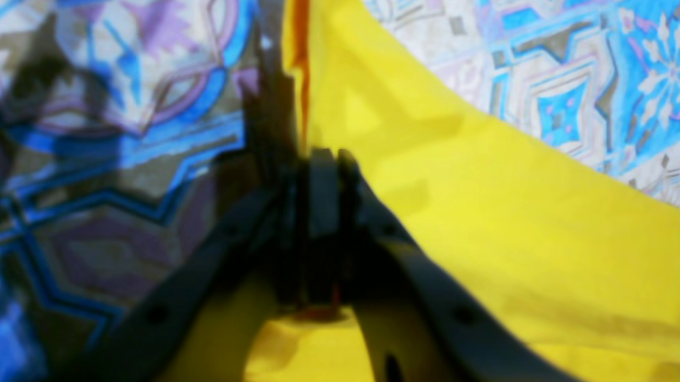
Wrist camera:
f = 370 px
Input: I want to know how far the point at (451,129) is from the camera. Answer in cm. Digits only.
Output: 15.2
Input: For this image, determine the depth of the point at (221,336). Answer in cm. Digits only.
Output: 7.5
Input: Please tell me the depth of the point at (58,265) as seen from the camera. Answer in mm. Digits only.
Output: 104
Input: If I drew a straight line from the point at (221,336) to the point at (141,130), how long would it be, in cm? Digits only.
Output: 6.9
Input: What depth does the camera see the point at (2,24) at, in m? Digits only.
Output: 0.091
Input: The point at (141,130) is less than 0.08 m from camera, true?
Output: no
